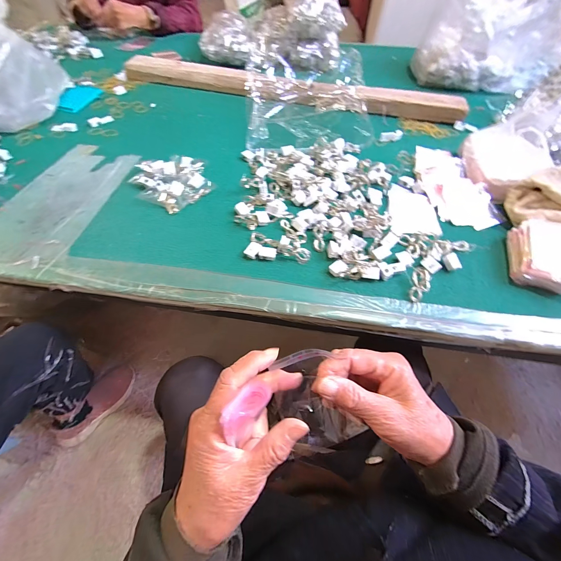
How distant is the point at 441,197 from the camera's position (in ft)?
1.802

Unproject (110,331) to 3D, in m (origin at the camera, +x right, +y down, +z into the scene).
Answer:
(-0.598, 0.180, 0.937)

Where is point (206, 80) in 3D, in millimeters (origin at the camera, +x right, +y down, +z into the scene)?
(-226, -607, 807)

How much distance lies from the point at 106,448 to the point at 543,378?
1.457 metres

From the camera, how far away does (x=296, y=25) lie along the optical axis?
832 millimetres

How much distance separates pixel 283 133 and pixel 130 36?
88.3 cm

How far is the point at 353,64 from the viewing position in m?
0.706

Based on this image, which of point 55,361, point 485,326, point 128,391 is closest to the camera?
point 485,326

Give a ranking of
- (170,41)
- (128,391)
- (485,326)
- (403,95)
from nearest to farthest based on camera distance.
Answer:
(485,326) < (403,95) < (128,391) < (170,41)

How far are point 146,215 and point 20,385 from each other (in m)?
0.381

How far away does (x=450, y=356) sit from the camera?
95.8 centimetres

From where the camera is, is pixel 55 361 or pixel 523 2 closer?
pixel 55 361

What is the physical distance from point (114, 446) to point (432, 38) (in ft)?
5.278

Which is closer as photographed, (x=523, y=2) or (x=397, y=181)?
(x=397, y=181)

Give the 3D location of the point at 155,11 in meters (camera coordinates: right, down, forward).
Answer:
(-0.471, -1.016, 1.005)

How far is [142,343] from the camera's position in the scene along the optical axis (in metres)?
0.945

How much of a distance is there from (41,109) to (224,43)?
57.1 centimetres

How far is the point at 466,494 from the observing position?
203mm

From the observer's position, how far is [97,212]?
536 millimetres

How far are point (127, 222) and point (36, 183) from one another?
25.9 centimetres

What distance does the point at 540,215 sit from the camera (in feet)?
1.596

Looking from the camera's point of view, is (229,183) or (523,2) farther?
(523,2)

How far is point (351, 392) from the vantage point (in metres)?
0.218
